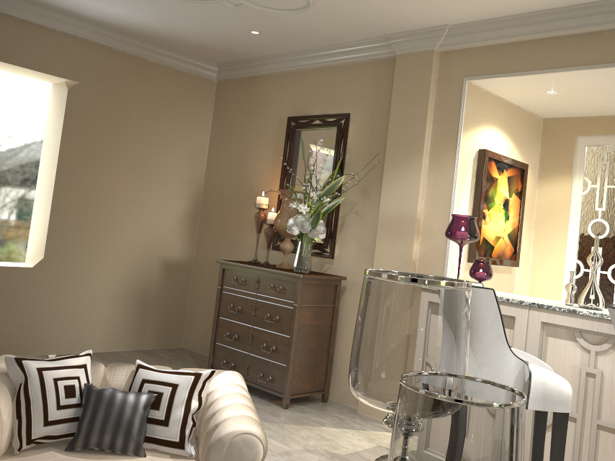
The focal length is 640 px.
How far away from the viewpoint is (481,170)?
3836 millimetres

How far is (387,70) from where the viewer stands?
4.12 metres

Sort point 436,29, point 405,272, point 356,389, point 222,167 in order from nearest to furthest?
point 356,389 → point 405,272 → point 436,29 → point 222,167

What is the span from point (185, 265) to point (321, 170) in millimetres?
1794

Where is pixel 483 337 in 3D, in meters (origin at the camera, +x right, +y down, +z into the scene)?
(0.65, 0.40, 2.39)

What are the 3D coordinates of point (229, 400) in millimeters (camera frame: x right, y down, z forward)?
(-230, 499, 1915)

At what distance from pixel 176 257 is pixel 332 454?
8.32ft

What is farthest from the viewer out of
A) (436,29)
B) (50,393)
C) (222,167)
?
(222,167)

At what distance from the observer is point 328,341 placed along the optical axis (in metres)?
4.12

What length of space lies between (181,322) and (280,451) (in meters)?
2.39

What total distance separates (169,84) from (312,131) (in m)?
1.33

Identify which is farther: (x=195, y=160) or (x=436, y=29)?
(x=195, y=160)

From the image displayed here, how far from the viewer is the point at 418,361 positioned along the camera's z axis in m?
1.30

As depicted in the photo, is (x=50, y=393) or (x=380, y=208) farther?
(x=380, y=208)

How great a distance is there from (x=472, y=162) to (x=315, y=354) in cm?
153

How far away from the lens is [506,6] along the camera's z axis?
334cm

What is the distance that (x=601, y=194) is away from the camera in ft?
13.8

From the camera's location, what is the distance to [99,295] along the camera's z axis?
4.78m

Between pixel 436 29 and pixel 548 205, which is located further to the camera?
pixel 548 205

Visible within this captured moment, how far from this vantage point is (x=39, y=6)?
13.9ft

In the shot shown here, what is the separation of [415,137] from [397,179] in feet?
0.93

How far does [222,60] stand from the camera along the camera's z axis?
5.17 m

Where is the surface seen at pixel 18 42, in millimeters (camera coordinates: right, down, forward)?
(-1928, -1257, 4186)
